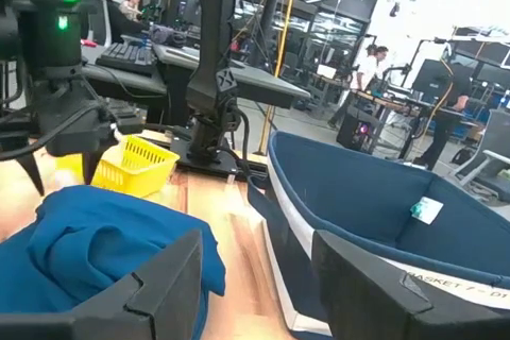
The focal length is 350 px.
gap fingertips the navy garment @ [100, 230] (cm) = 16.0
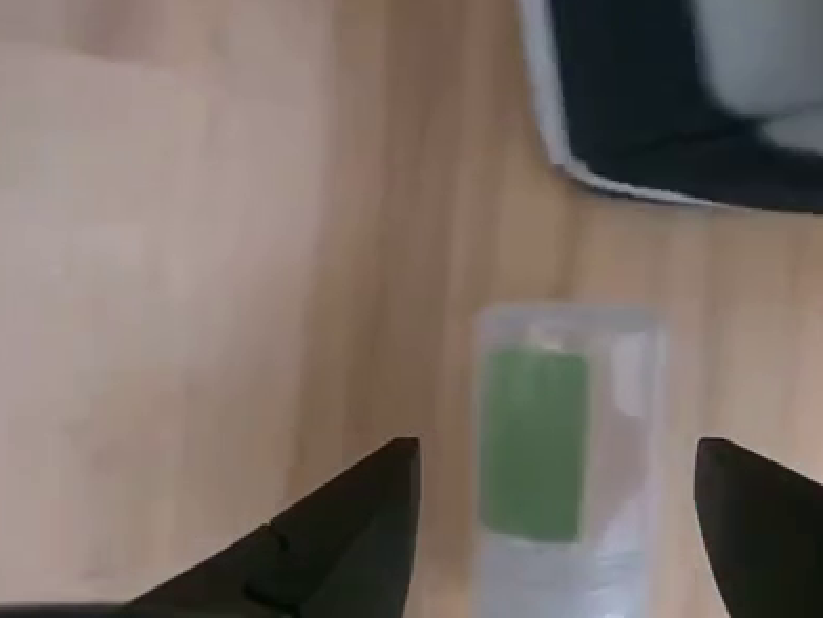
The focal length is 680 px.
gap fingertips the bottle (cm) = 1.9
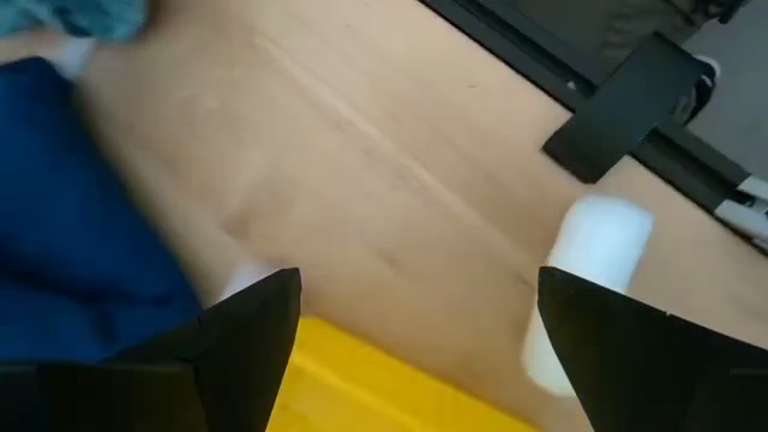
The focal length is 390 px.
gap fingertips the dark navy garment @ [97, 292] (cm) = 16.9
